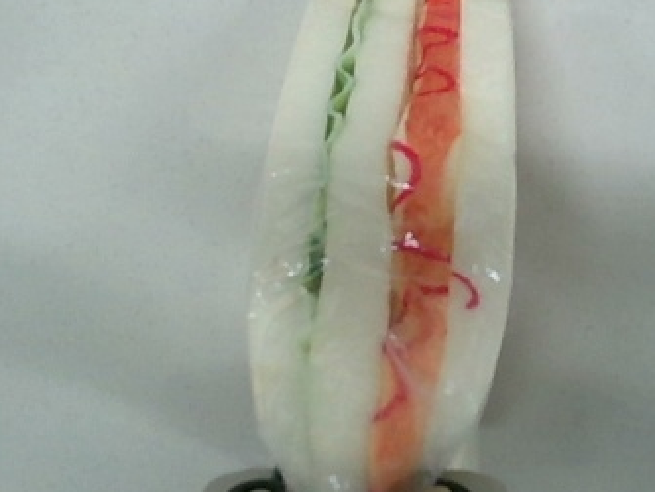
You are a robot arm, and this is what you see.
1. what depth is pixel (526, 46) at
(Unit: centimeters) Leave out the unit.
19.8
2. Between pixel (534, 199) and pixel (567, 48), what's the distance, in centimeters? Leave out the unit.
4.3
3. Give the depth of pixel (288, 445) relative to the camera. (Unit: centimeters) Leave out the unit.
13.0
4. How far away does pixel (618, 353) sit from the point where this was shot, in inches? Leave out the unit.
8.5
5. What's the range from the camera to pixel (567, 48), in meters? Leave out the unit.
0.196
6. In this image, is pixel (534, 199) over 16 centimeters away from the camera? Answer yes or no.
Yes.
